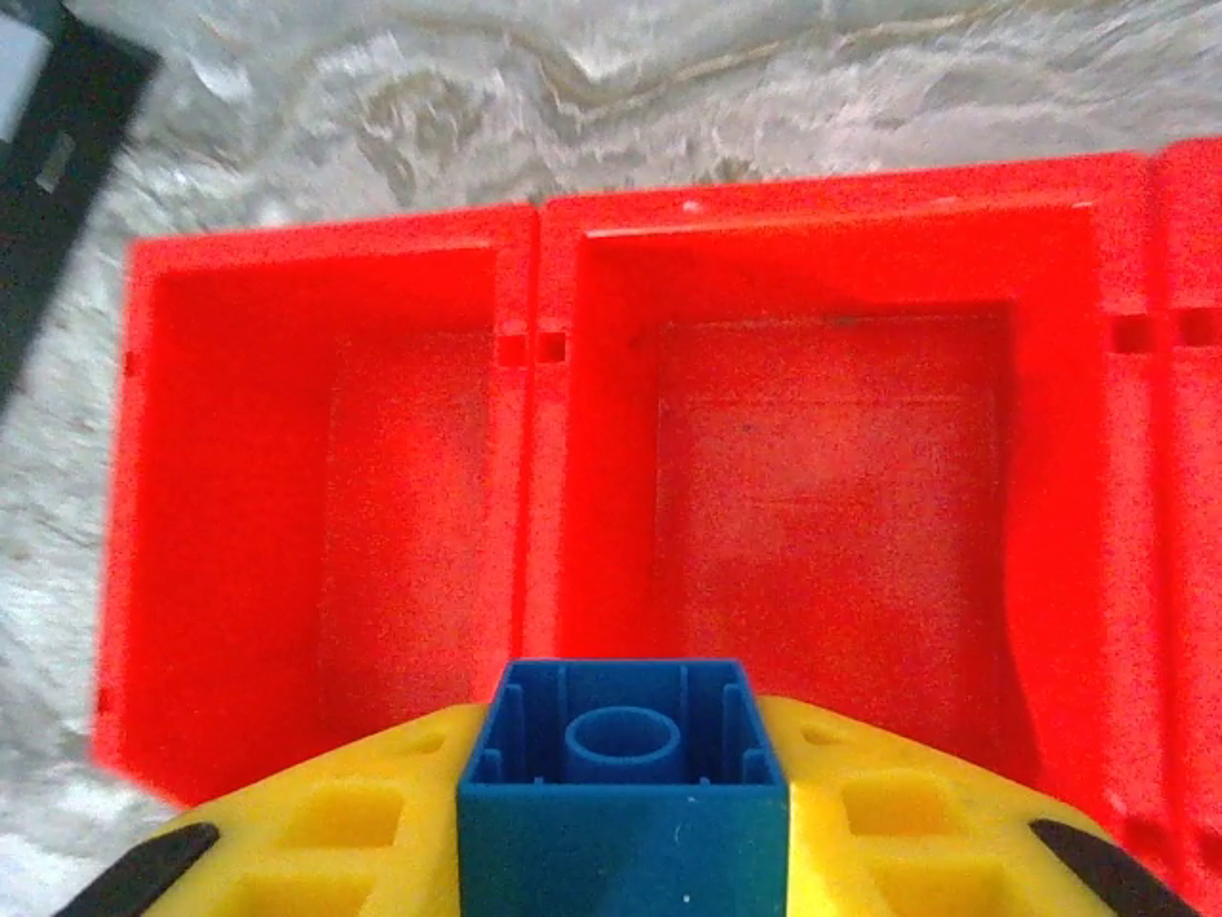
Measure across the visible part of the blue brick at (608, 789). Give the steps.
Actual span: about 3.0 cm
Endpoints: (459, 789), (785, 789)
Span in pixels = 785 - 459 = 326 px
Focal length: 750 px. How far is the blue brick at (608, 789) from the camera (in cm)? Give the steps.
Depth = focal length * actual span / span in pixels = 750 * 3.0 / 326 = 6.9 cm
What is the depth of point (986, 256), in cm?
16.5
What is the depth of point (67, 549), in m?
0.304
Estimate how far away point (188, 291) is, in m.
0.202
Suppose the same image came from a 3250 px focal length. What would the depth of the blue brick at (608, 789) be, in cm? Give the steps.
Depth = focal length * actual span / span in pixels = 3250 * 3.0 / 326 = 29.9 cm
